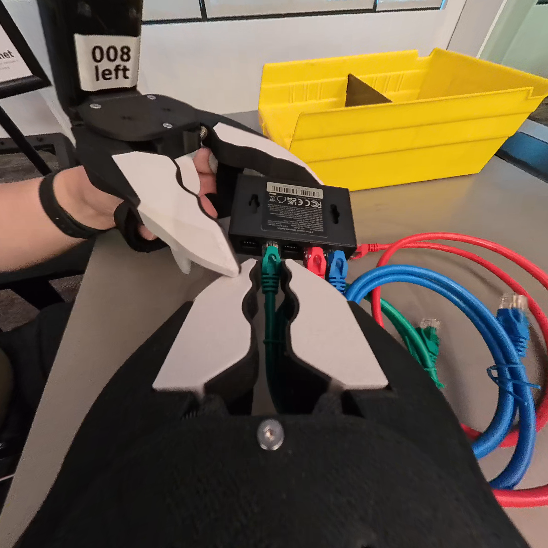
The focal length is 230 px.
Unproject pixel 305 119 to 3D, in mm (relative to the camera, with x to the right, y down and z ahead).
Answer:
(30, -148, 219)

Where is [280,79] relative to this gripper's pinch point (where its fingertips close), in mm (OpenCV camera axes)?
(11, -294, 211)

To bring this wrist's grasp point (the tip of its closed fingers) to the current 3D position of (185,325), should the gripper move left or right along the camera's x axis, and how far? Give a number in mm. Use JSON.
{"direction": "left", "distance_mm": 31}

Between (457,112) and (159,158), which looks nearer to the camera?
(159,158)

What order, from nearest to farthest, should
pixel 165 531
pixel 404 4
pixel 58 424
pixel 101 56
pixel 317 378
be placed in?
pixel 165 531, pixel 317 378, pixel 101 56, pixel 58 424, pixel 404 4

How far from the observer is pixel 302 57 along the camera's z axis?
219.2 centimetres

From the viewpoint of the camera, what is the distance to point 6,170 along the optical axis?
6.182ft

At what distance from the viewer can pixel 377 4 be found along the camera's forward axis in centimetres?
210.4

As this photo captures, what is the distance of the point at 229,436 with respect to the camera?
0.050 metres

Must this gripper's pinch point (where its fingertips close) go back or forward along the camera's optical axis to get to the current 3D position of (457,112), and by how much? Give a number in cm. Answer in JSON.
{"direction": "forward", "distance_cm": 9.7}

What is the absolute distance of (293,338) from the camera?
7.8cm

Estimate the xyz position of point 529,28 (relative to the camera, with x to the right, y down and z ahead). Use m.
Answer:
(2.775, -2.667, 2.496)

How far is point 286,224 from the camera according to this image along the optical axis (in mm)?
148

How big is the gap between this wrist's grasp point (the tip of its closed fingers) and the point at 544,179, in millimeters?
428

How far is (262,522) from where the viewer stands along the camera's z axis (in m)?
0.039

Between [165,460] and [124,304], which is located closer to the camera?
[165,460]

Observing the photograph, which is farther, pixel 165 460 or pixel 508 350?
pixel 508 350

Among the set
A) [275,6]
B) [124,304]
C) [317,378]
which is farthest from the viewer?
[275,6]

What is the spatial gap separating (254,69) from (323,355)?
9.405ft

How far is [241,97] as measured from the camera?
2.288m

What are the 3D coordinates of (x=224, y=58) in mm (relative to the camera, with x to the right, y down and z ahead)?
(-440, -1923, 2056)

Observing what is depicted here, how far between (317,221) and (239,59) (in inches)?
107.73

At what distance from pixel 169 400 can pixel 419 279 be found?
0.518ft

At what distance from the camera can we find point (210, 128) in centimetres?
16.7

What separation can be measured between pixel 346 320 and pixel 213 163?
0.162 metres

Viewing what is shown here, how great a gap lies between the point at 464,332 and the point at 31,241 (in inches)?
15.49

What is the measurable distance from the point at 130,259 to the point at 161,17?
2686mm
